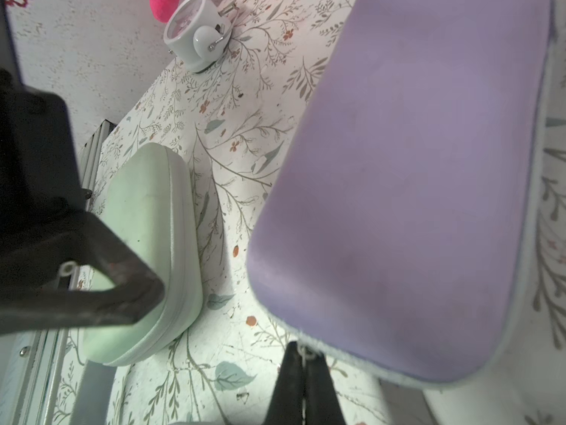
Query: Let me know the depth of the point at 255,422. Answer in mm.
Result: It's about 132 millimeters away.
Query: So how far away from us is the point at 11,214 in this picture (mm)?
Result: I'd estimate 107 millimeters.
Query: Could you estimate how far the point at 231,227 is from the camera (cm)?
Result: Depth: 20.2 centimeters.
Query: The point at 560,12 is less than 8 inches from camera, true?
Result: yes
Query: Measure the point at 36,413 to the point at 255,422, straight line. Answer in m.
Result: Just about 0.281 meters.
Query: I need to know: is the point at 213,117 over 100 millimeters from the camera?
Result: yes
